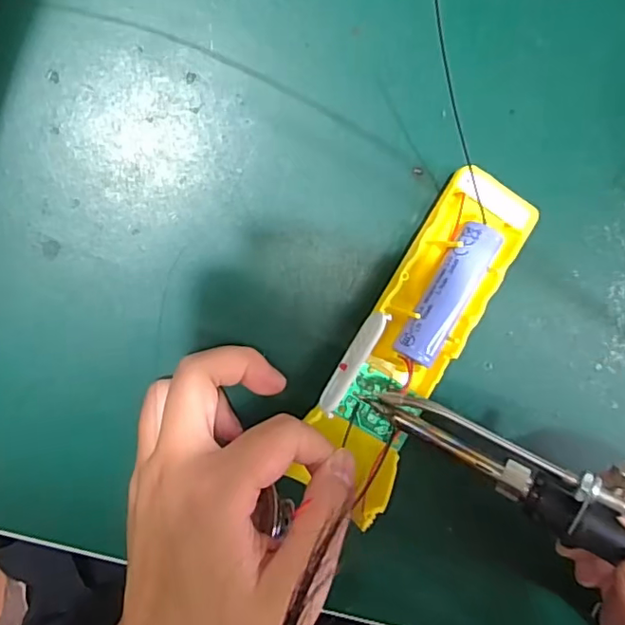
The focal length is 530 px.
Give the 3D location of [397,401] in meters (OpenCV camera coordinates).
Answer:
(0.033, 0.035, 0.222)

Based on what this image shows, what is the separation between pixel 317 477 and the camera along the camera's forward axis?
223 millimetres

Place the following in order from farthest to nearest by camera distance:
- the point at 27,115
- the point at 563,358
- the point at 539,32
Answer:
the point at 563,358, the point at 539,32, the point at 27,115

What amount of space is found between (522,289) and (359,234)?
89 millimetres

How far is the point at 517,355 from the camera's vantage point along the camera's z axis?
28.5cm

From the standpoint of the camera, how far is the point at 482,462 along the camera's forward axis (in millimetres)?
217

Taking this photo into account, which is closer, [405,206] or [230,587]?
[230,587]

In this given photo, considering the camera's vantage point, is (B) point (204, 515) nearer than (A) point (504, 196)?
Yes

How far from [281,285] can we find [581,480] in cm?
13.6

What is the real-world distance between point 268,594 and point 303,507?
0.03 meters

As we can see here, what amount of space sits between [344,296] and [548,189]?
115 mm

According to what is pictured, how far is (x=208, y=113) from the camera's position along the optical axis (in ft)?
0.75

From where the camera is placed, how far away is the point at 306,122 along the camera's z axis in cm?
24.0

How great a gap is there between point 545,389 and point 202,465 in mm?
183

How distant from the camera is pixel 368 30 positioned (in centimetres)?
23.9

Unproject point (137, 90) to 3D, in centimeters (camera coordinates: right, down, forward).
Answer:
(-7.7, -9.8, 22.1)

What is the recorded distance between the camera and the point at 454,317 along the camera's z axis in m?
0.24

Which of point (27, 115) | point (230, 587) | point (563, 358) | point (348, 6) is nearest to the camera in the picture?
point (230, 587)

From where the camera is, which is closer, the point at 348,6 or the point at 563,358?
the point at 348,6

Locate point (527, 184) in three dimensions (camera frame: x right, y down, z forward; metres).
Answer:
(0.104, -0.064, 0.270)

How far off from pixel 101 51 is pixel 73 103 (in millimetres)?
26

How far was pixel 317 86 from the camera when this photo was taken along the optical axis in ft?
0.78

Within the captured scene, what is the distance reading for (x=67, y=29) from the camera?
20.8 centimetres
